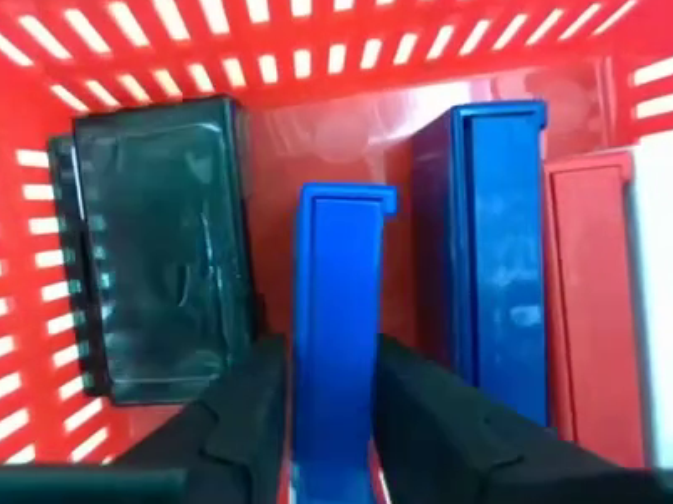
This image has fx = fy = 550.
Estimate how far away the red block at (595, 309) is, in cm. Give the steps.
True size: about 1.6 cm
Endpoints: (548, 313), (635, 307)
Size in the image = sqrt((635 - 548)^2 + (313 - 307)^2) = 87 px
Depth = focal length * true size / size in the image = 550 * 1.6 / 87 = 10.1 cm
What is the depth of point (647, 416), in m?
0.094
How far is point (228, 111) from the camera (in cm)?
10.8
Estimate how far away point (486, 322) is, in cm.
9.3
